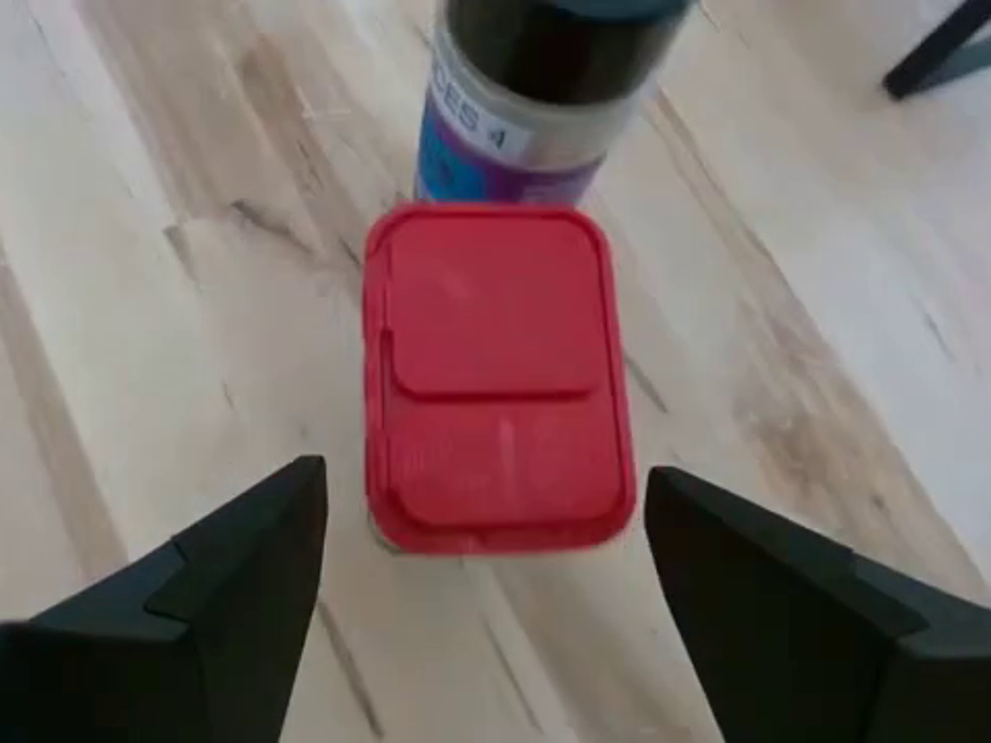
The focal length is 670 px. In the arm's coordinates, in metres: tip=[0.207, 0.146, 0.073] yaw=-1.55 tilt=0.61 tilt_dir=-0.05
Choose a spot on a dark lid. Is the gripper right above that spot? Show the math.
Dark lid: at (570, 52)
Where the gripper would land: (487, 492)
Error right in the image ≈ 0.012 m
Error up in the image ≈ 0.072 m
Image right, in the arm's axes = (cos(yaw), sin(yaw)) = (cos(-1.55), sin(-1.55)) = (0.021, -1.000)
Image up, in the arm's axes = (-sin(yaw), cos(yaw)) = (1.000, 0.021)
Move = error right * image right + error up * image up = 0.012 * (0.021, -1.000) + 0.072 * (1.000, 0.021) = (0.072, -0.010) m
Goal = tip + move = (0.207, 0.146) + (0.072, -0.010) = (0.279, 0.136) m
Length of the move = sqrt(0.072^2 + (-0.010)^2) = 0.073 m
Lined up (within 0.02 m)? 0.073 >= 0.02, so no
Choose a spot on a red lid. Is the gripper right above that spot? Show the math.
Red lid: at (500, 473)
Where the gripper would land: (487, 492)
Error right in the image ≈ 0.003 m
Error up in the image ≈ 0.003 m
Image right, in the arm's axes = (cos(yaw), sin(yaw)) = (cos(-1.55), sin(-1.55)) = (0.021, -1.000)
Image up, in the arm's axes = (-sin(yaw), cos(yaw)) = (1.000, 0.021)
Move = error right * image right + error up * image up = 0.003 * (0.021, -1.000) + 0.003 * (1.000, 0.021) = (0.003, -0.003) m
Goal = tip + move = (0.207, 0.146) + (0.003, -0.003) = (0.210, 0.143) m
Length of the move = sqrt(0.003^2 + (-0.003)^2) = 0.004 m
Lined up (within 0.02 m)? 0.004 < 0.02, so yes
